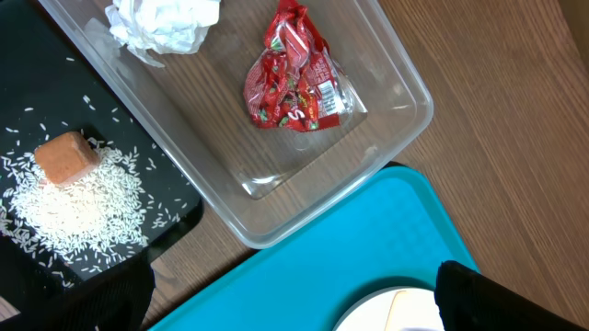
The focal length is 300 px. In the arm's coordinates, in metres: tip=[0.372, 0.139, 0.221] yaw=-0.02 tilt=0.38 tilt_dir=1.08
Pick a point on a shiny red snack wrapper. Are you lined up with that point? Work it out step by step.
Shiny red snack wrapper: at (291, 92)
Spot straight below the gripper: (256, 173)
Gap right in the picture ≈ 0.032 m
Gap up in the picture ≈ 0.082 m
Picture right, in the arm's axes = (cos(yaw), sin(yaw)) = (cos(-0.02), sin(-0.02)) = (1.000, -0.020)
Picture up, in the arm's axes = (-sin(yaw), cos(yaw)) = (0.020, 1.000)
Move = gap right × picture right + gap up × picture up = 0.032 × (1.000, -0.020) + 0.082 × (0.020, 1.000) = (0.034, 0.081) m
Target = tip + move = (0.372, 0.139) + (0.034, 0.081) = (0.406, 0.220) m
Length of the move = √(0.034² + 0.081²) = 0.088 m
Lined up (within 0.02 m)? 0.088 ≥ 0.02, so no
